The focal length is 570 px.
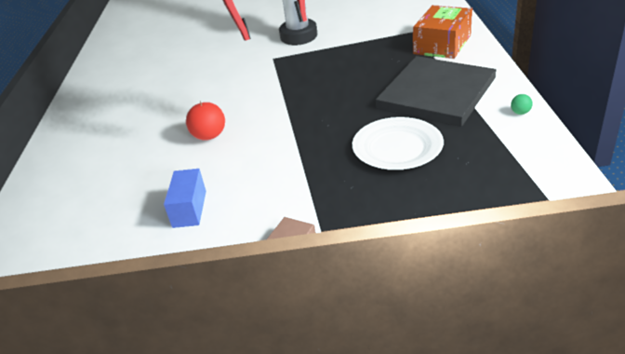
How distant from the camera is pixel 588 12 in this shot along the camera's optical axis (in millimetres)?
1907

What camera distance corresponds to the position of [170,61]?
1459 mm

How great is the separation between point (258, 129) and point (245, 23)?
27.0 cm

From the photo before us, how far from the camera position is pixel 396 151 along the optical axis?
3.403 ft

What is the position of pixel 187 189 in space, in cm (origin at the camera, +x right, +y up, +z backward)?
(-20.6, -2.1, -94.3)

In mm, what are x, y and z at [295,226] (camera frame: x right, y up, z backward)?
(-26, -76, -875)

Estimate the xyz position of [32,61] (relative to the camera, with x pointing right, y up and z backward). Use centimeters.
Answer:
(-63.6, 26.0, -129.2)

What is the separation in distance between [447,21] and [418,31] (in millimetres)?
67

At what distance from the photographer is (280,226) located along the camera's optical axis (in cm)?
87.9

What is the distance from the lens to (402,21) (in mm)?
1483

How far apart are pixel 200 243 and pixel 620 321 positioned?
1.967ft

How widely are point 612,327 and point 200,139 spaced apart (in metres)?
0.769

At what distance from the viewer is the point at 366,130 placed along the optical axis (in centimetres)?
108.4

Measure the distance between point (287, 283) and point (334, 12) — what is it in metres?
1.117

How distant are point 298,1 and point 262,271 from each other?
0.534 meters

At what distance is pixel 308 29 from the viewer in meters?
1.431

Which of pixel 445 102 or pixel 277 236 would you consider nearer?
pixel 277 236

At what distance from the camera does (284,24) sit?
1472mm

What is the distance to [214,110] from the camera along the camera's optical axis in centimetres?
111.3
